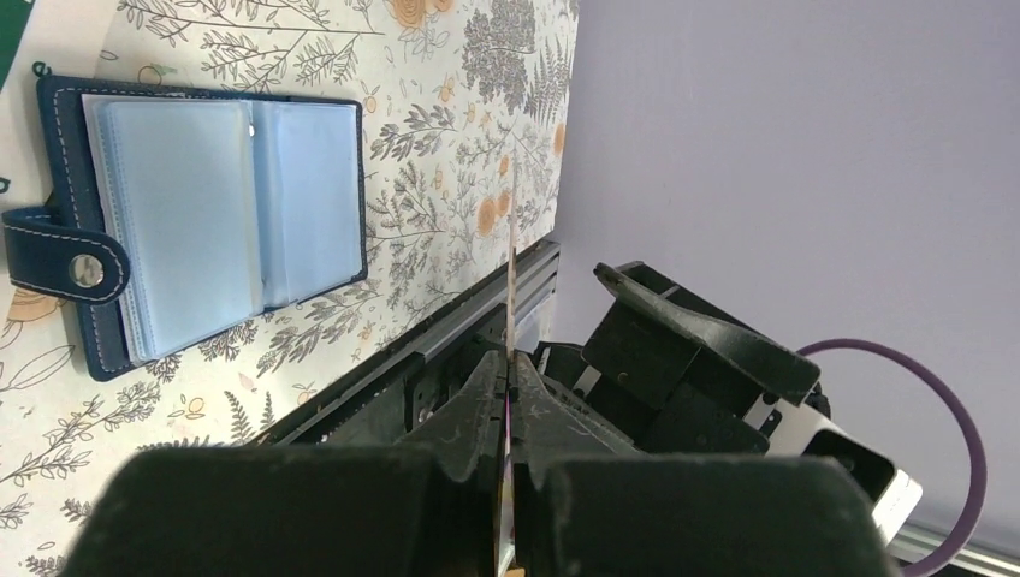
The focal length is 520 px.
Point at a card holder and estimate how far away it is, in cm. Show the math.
Location: (203, 207)
Edge pixels: (175, 350), (197, 89)
Size in the image = √((197 − 175)² + (350 − 89)²) = 262 px
Real size ≈ 10.2 cm
Depth = focal length × real size ÷ size in the image = 520 × 10.2 ÷ 262 = 20.2 cm
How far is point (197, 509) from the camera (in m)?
0.03
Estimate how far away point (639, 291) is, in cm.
20.7
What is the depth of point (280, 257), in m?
0.25
